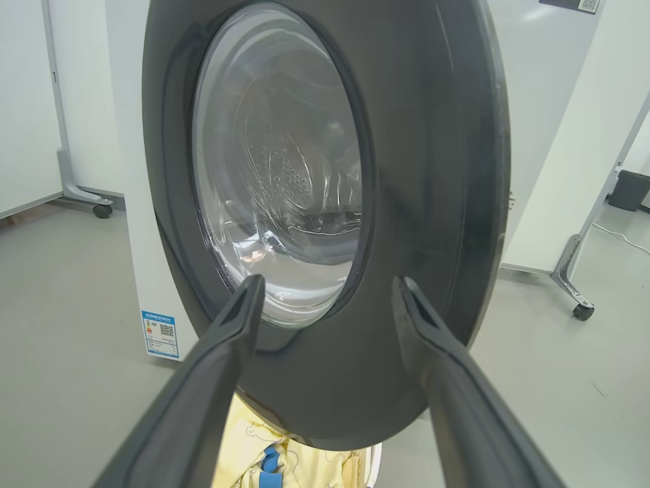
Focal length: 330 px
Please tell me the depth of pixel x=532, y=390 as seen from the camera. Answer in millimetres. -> 779 mm
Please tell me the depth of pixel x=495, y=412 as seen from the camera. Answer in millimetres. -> 65 mm
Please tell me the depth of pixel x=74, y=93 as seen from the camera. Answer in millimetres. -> 1105 mm
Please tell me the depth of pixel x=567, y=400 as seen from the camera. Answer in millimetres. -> 768 mm
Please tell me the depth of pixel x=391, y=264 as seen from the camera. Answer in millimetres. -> 183 mm
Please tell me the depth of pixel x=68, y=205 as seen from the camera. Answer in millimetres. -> 1286 mm
